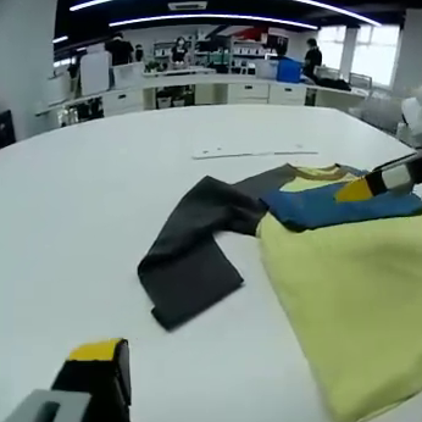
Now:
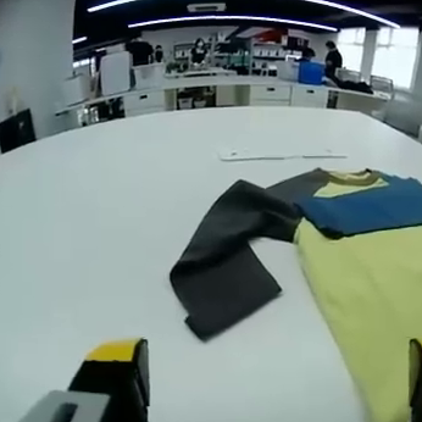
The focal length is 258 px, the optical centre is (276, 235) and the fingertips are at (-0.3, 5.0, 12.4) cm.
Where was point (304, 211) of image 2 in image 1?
[268, 206]
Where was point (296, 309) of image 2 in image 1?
[257, 300]
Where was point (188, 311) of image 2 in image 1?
[154, 302]
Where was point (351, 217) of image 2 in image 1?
[316, 211]
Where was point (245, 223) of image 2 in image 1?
[211, 218]
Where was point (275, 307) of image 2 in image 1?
[236, 298]
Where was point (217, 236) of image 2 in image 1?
[184, 230]
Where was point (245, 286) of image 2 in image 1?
[209, 277]
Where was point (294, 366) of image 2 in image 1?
[254, 355]
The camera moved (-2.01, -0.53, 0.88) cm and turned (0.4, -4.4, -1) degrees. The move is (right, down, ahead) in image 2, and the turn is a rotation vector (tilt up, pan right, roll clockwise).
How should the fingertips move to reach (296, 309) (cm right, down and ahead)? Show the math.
In image 1: (257, 300)
Lens distortion: too large to triangulate
Depth by eye ≈ 24.0 cm
Right of the camera ≈ 1.9 cm
Down from the camera ≈ 7.1 cm
Offset = (right, down, depth) − fingertips = (1.9, 7.1, 24.0) − (-0.3, 5.0, 12.4) = (2.2, 2.1, 11.6) cm
If I closed now, would that point be between the fingertips? no
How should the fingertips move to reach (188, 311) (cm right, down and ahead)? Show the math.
In image 1: (154, 302)
Lens distortion: too large to triangulate
Depth by eye ≈ 22.3 cm
Right of the camera ≈ -8.2 cm
Down from the camera ≈ 7.1 cm
Offset = (right, down, depth) − fingertips = (-8.2, 7.1, 22.3) − (-0.3, 5.0, 12.4) = (-7.9, 2.1, 9.9) cm
If I closed now, would that point be between the fingertips? no
